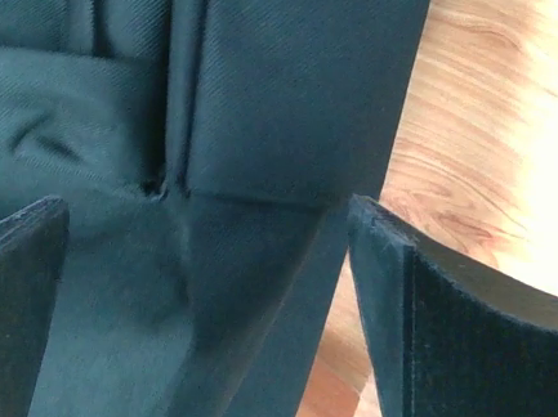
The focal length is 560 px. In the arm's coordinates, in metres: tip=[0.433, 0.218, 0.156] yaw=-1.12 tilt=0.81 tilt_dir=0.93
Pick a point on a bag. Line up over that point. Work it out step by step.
Bag: pixel (92, 17)
Going straight down, the gripper lands at: (223, 199)
Gap right in the picture ≈ -0.045 m
Gap up in the picture ≈ 0.051 m
Picture right, in the arm's axes = (cos(yaw), sin(yaw)) = (cos(-1.12), sin(-1.12)) = (0.436, -0.900)
Picture up, in the arm's axes = (-sin(yaw), cos(yaw)) = (0.900, 0.436)
Move = gap right · picture right + gap up · picture up = -0.045 · (0.436, -0.900) + 0.051 · (0.900, 0.436) = (0.026, 0.063) m
New position = tip + move = (0.433, 0.218) + (0.026, 0.063) = (0.459, 0.281) m
Distance to move = √(0.026² + 0.063²) = 0.068 m
Lined up already (within 0.02 m)? 0.068 ≥ 0.02, so no
